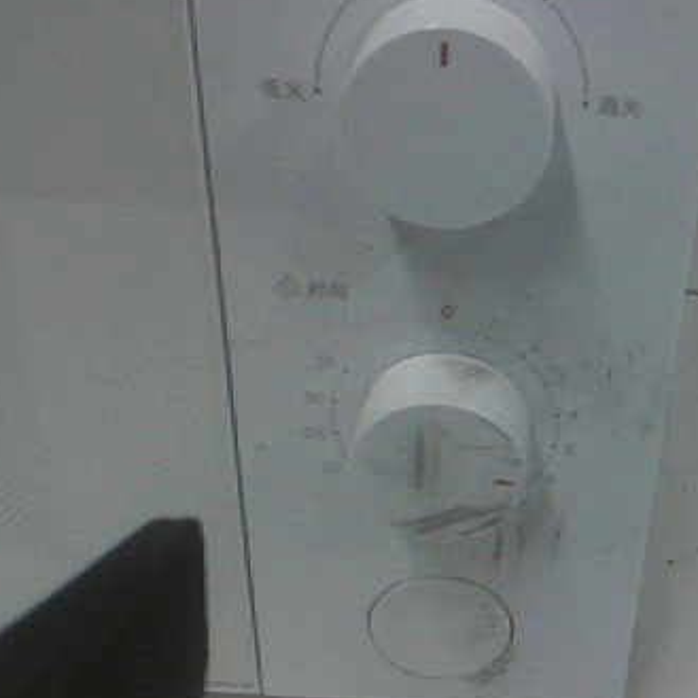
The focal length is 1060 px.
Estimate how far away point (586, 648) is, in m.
0.26
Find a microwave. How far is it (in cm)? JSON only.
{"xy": [266, 175], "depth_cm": 19.9}
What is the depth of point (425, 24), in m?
0.17
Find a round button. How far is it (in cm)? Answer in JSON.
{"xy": [440, 626], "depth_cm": 26.0}
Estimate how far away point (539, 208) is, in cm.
20.0
